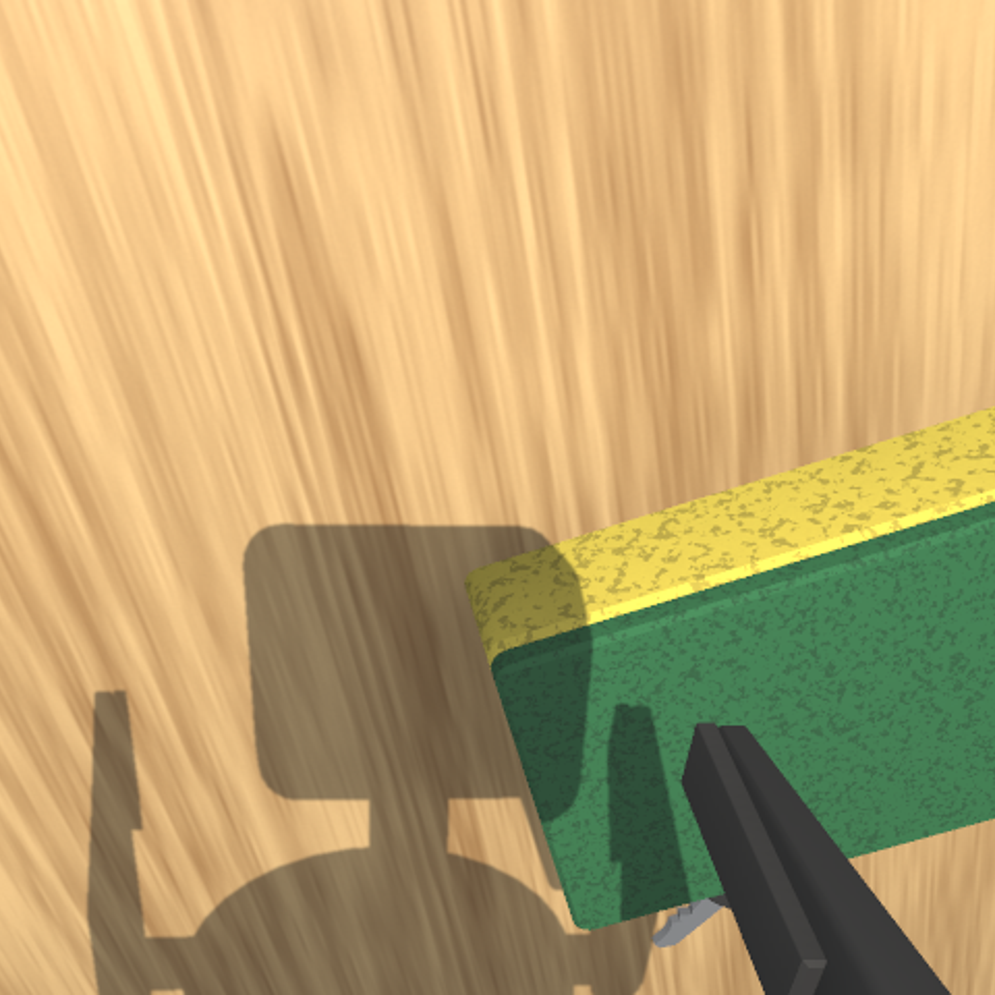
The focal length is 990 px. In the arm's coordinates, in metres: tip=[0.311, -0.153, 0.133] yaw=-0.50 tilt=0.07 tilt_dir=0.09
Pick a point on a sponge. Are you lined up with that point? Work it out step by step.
Sponge: pixel (780, 641)
Spot straight below the gripper: (311, 477)
Gap right in the picture ≈ 0.078 m
Gap up in the picture ≈ -0.015 m
Picture right, in the arm's axes = (cos(yaw), sin(yaw)) = (cos(-0.50), sin(-0.50)) = (0.878, -0.479)
Picture up, in the arm's axes = (-sin(yaw), cos(yaw)) = (0.479, 0.878)
Move = gap right × picture right + gap up × picture up = 0.078 × (0.878, -0.479) + (-0.015) × (0.479, 0.878) = (0.061, -0.051) m
New position = tip + move = (0.311, -0.153) + (0.061, -0.051) = (0.372, -0.204) m
Distance to move = √(0.061² + (-0.051)²) = 0.080 m
Lined up (within 0.02 m)? 0.080 ≥ 0.02, so no
